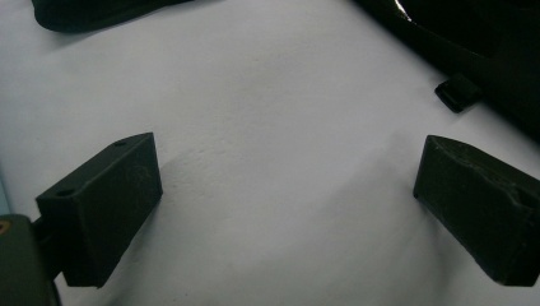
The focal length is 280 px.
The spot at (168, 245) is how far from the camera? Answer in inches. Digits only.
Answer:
3.6
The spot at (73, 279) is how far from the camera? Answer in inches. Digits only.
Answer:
2.4
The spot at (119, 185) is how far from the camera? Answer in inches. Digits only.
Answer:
2.6
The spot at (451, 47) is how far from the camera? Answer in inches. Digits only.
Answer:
4.6
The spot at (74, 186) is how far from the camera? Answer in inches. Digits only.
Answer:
2.3
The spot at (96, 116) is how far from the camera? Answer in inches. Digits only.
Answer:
4.3
